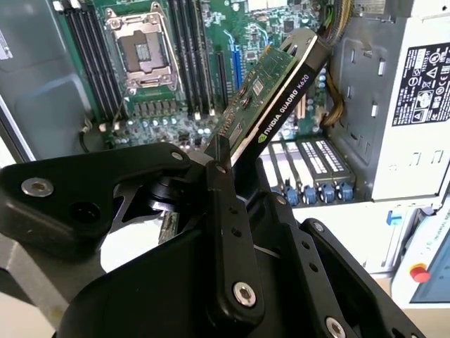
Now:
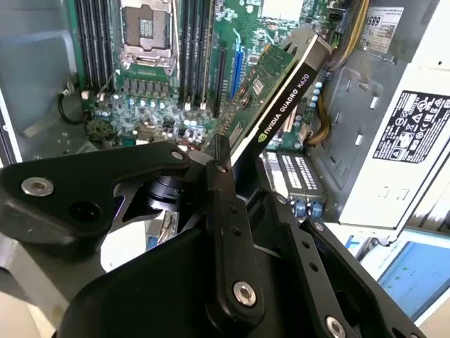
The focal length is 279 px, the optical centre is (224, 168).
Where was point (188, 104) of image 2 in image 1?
[197, 114]
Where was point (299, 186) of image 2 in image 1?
[324, 171]
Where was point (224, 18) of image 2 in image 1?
[213, 23]
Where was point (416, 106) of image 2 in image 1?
[428, 61]
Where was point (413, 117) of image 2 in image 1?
[428, 73]
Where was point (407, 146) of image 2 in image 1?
[428, 105]
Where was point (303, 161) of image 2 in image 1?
[325, 144]
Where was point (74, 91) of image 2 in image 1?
[93, 126]
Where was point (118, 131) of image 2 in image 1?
hidden
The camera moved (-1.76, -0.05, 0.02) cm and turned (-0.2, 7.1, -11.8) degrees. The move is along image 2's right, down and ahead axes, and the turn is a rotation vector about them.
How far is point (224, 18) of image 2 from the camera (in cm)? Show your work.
Match in image 1: (213, 23)
Lens distortion: small
With the camera's turn undone = (213, 23) rotated by (0.2, -7.1, 11.8) degrees = (209, 18)
Shift in x = 209 − 224 = -15 px
Pixels from centre = 209 − 224 = -15 px
Depth = (focal length × move right − pixels from centre × move ahead) / shift = (279 × (-1.76) − (-15) × 0.02) / (-15) = (-491.04 − (-0.3)) / (-15) = -490.74 / (-15) = 32.7 cm
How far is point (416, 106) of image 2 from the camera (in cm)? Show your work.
Match in image 1: (428, 61)
Lens distortion: small
With the camera's turn undone = (428, 61) rotated by (0.2, -7.1, 11.8) degrees = (395, 106)
Shift in x = 395 − 416 = -21 px
Pixels from centre = 395 − 224 = 171 px
Depth = (focal length × move right − pixels from centre × move ahead) / shift = (279 × (-1.76) − 171 × 0.02) / (-21) = (-491.04 − 3.42) / (-21) = -494.46 / (-21) = 23.5 cm
